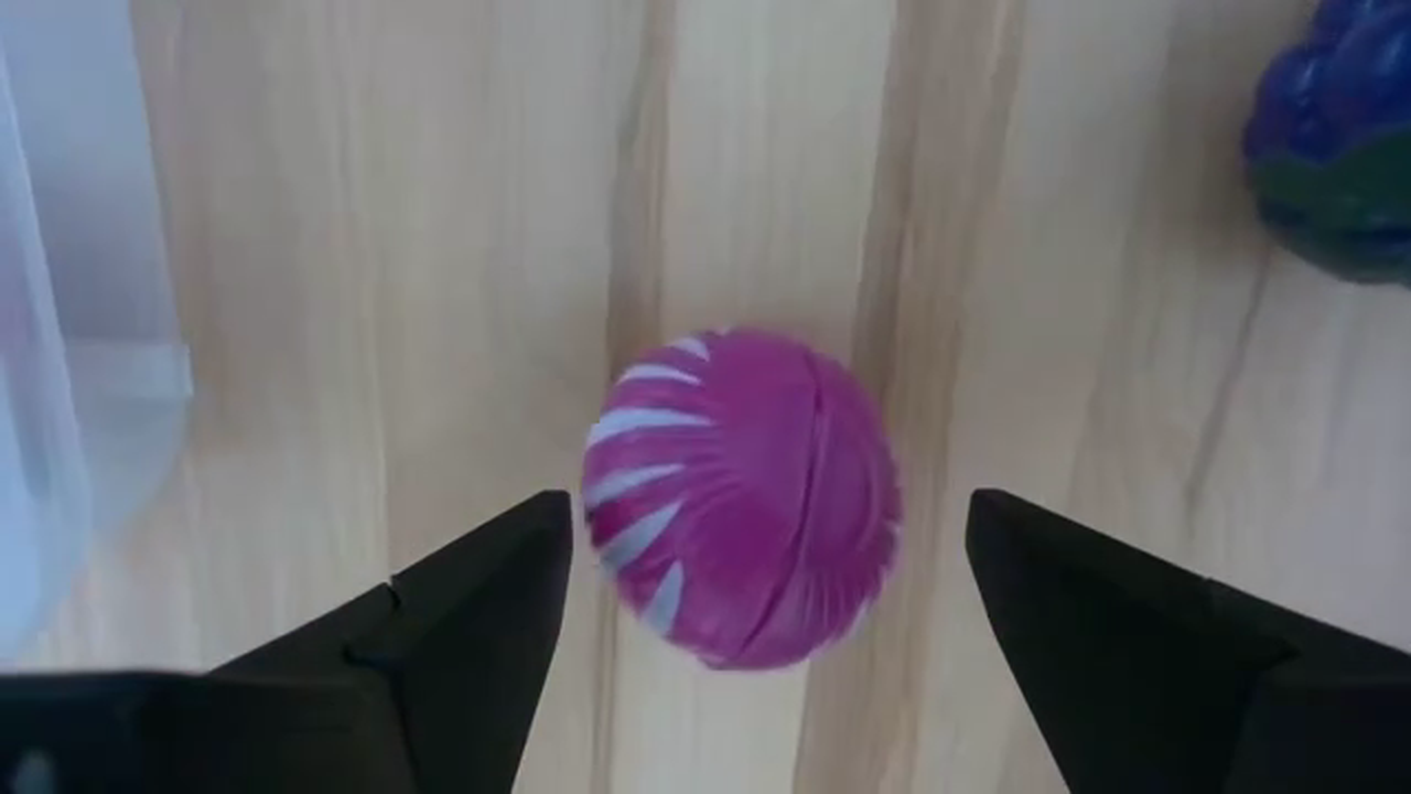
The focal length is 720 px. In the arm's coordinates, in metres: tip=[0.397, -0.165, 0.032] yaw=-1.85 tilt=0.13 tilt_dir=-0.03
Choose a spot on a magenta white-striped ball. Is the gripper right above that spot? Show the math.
Magenta white-striped ball: pixel (744, 499)
Where the gripper would land: (777, 528)
Offset right in the image ≈ -0.006 m
Offset up in the image ≈ 0.009 m
Image right, in the arm's axes = (cos(yaw), sin(yaw)) = (cos(-1.85), sin(-1.85)) = (-0.276, -0.961)
Image up, in the arm's axes = (-sin(yaw), cos(yaw)) = (0.961, -0.276)
Move = offset right · image right + offset up · image up = -0.006 · (-0.276, -0.961) + 0.009 · (0.961, -0.276) = (0.010, 0.003) m
New position = tip + move = (0.397, -0.165) + (0.010, 0.003) = (0.407, -0.162) m
Distance to move = √(0.010² + 0.003²) = 0.010 m
Lined up (within 0.02 m)? 0.010 < 0.02, so yes
